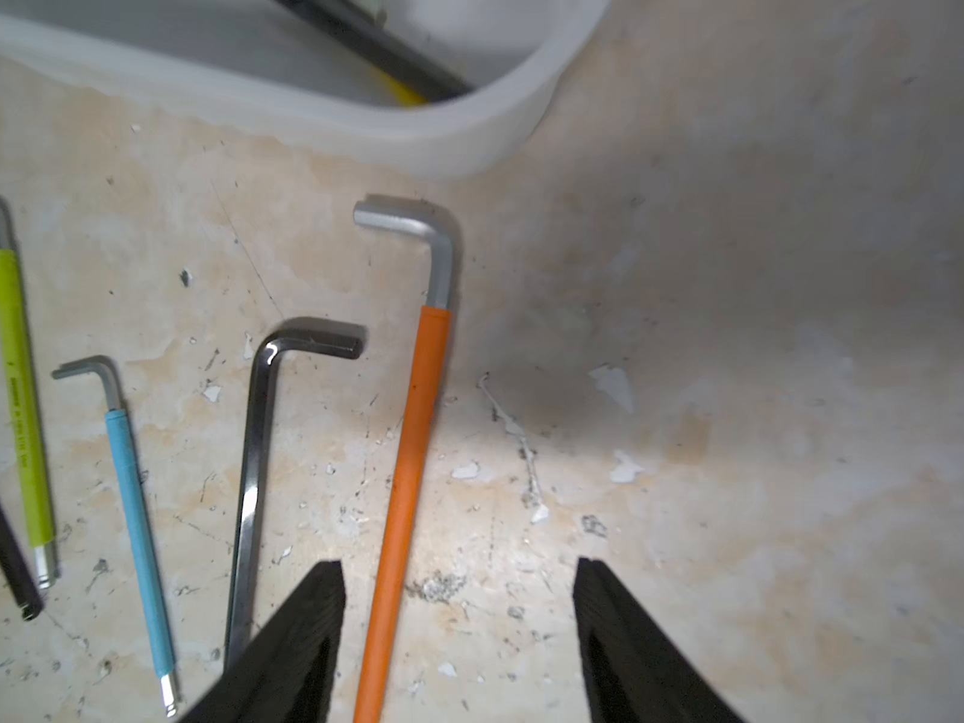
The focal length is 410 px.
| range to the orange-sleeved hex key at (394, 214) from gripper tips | 4.5 in. |
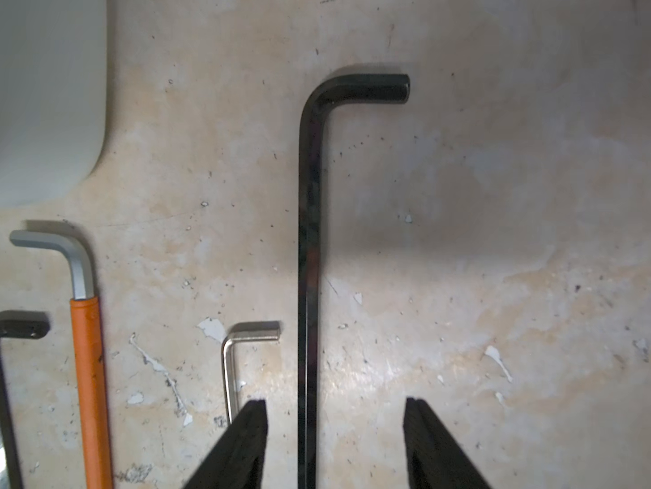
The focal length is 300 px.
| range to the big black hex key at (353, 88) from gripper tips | 4.7 in. |
